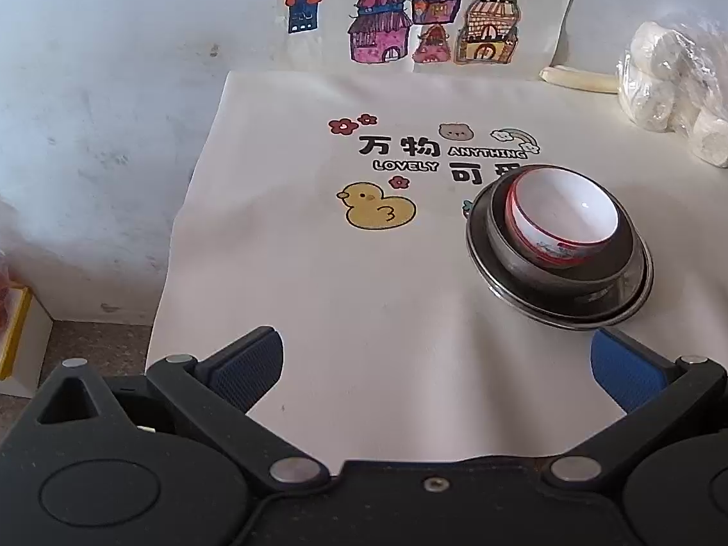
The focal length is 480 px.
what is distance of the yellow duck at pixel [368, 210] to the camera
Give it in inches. The yellow duck at pixel [368, 210] lies at roughly 16.7 in from the camera.
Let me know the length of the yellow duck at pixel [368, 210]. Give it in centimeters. Tip to tip, the yellow duck at pixel [368, 210] measures about 7.0 cm.
